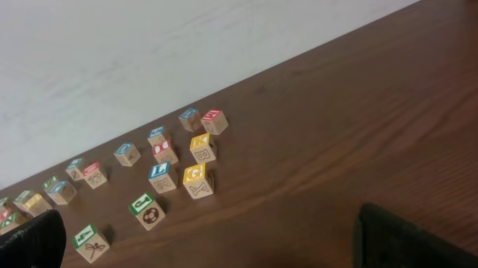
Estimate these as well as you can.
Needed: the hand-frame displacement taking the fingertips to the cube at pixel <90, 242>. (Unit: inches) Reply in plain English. The displacement from the fingertips to the cube at pixel <90, 242> in the end-effector frame is 5.6in left, 7.9in down and 7.4in forward.
